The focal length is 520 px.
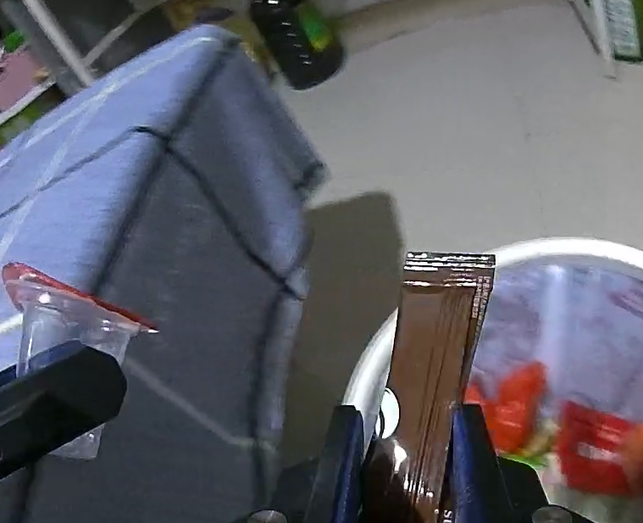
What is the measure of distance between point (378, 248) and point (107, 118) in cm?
46.3

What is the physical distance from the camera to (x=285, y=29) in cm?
117.4

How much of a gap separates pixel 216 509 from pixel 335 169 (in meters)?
0.759

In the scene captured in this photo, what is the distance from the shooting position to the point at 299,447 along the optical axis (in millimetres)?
620

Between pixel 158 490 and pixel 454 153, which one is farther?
pixel 454 153

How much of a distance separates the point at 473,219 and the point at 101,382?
679 millimetres

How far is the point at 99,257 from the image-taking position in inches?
10.89

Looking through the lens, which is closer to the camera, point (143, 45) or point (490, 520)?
point (490, 520)

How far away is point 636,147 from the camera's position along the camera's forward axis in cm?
67.4

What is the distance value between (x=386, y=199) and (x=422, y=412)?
750mm

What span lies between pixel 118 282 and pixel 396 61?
1.059 m

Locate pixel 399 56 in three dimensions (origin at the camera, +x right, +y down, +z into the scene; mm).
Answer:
(175, -498, 1187)

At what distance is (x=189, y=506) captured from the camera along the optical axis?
27.7 centimetres

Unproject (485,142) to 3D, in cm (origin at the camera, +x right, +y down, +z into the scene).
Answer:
(26.9, -20.2, 83.1)

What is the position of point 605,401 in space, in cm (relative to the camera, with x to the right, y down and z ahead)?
(21.2, 10.5, 34.2)

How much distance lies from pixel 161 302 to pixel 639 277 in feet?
0.969

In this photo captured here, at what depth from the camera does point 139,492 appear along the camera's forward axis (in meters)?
0.249

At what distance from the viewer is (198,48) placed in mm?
441

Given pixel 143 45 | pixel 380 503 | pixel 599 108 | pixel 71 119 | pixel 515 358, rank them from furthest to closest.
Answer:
pixel 143 45
pixel 599 108
pixel 71 119
pixel 515 358
pixel 380 503

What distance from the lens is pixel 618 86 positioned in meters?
0.779

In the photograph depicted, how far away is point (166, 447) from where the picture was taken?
0.913 feet

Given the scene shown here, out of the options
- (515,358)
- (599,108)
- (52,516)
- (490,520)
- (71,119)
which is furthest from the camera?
(599,108)
